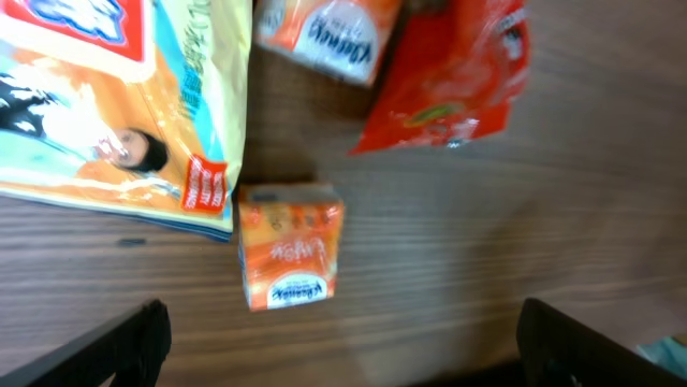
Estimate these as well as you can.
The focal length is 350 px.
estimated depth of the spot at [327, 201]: 184 millimetres
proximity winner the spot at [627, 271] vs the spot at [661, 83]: The spot at [661, 83]
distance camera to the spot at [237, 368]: 260 millimetres
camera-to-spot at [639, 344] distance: 604 millimetres
